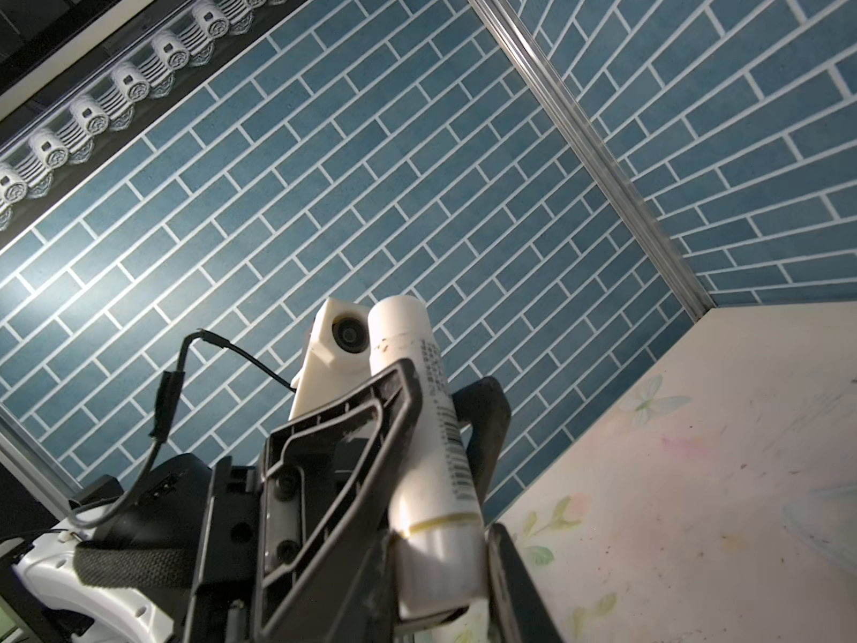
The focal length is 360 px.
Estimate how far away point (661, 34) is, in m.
0.46
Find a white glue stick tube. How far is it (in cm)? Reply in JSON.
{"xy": [434, 507], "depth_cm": 9.1}
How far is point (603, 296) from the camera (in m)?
0.69
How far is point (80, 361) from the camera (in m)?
0.59
